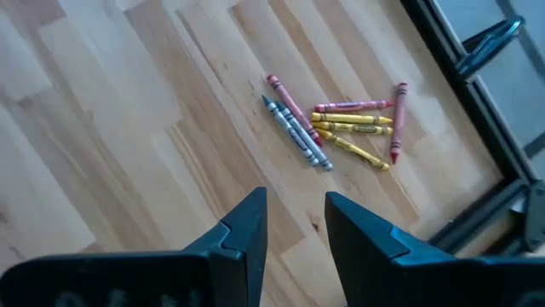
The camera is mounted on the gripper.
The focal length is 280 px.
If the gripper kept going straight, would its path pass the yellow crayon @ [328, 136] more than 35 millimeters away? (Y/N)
Y
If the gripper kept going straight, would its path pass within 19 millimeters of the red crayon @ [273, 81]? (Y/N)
N
